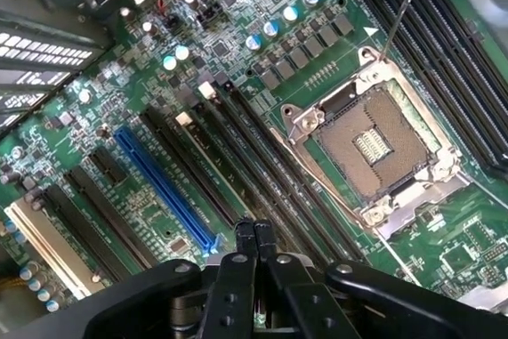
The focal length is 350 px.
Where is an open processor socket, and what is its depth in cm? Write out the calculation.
Location: (378, 144)
Edge pixels: (333, 90), (417, 207)
Apparent size = sqrt((417 - 333)^2 + (207 - 90)^2) = 144 px
True size ≈ 8.4 cm
Distance from the camera = focal length * true size / apparent size = 350 * 8.4 / 144 = 20.4 cm
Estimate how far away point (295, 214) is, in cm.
21.6
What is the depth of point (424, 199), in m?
0.200
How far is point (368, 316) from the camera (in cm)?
9.5
